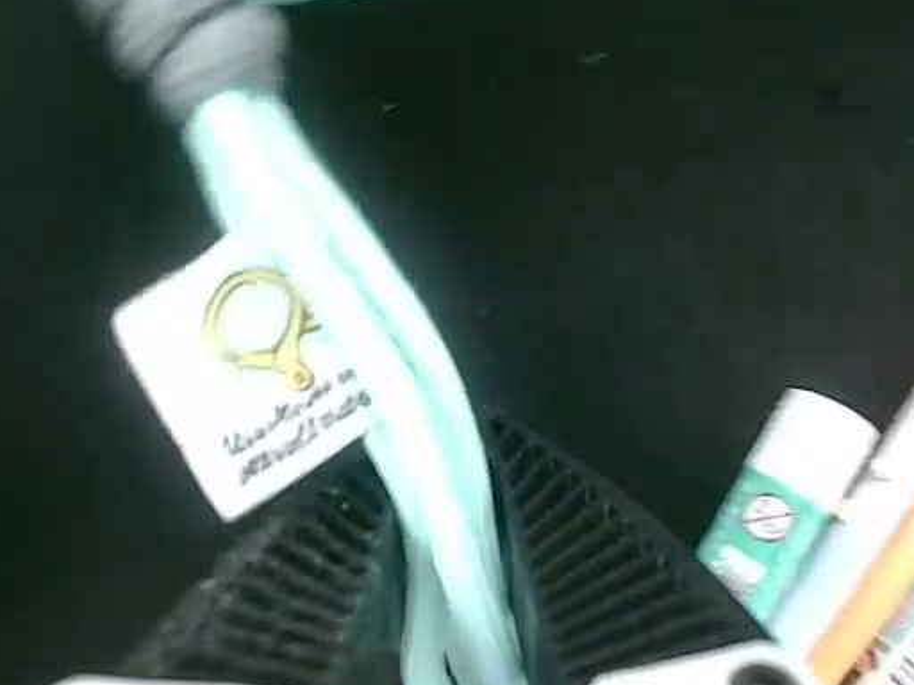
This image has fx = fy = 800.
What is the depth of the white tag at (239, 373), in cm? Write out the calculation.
Physical size ≈ 3.2 cm
Opposite edges: (173, 274), (306, 473)
Size in the image = √((306 - 173)² + (473 - 274)²) = 239 px
Depth = focal length · physical size / size in the image = 800 · 3.2 / 239 = 10.7 cm
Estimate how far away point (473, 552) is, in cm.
11.7
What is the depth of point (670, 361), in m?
0.181
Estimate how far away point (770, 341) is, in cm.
18.6
